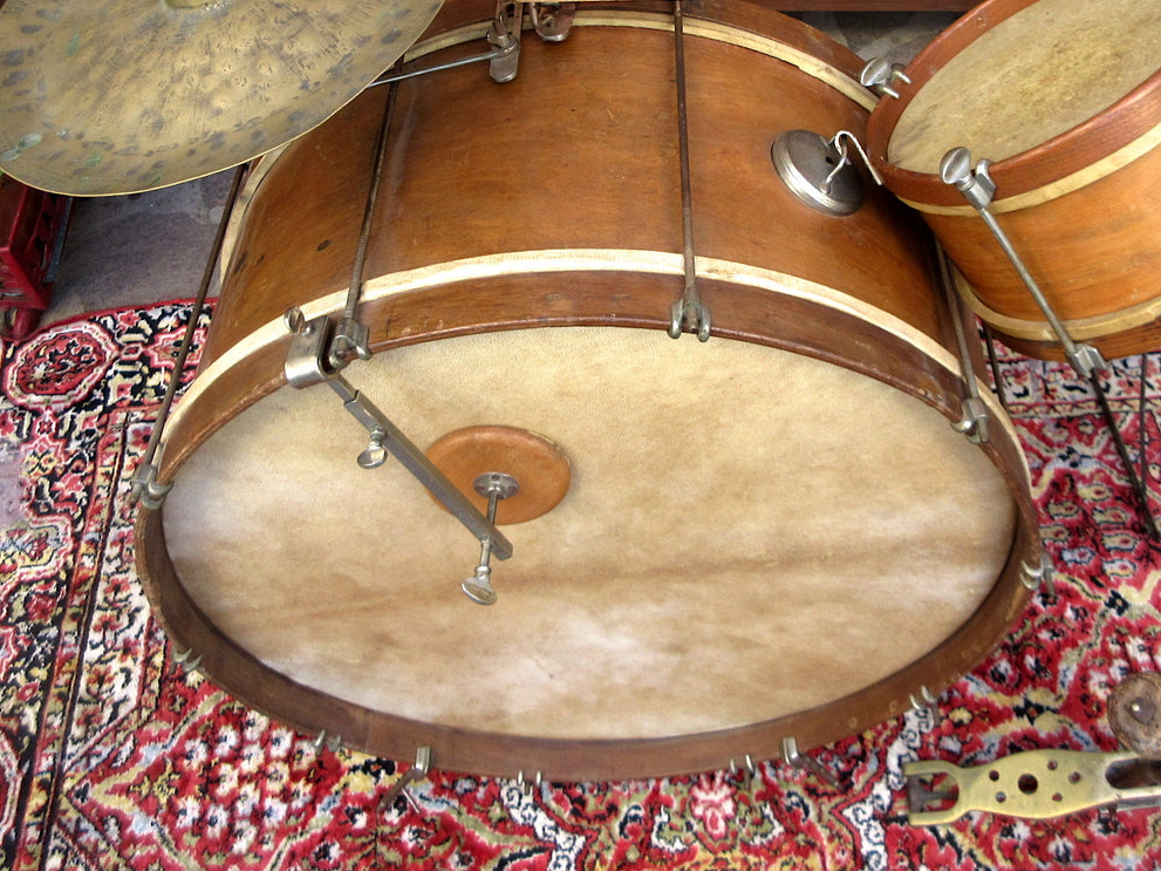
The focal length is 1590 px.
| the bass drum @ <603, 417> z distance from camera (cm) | 108 |
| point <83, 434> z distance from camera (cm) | 154 |
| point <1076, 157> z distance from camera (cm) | 102 |
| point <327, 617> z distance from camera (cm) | 121 |
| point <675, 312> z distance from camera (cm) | 100 |
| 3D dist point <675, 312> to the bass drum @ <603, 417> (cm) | 12 |
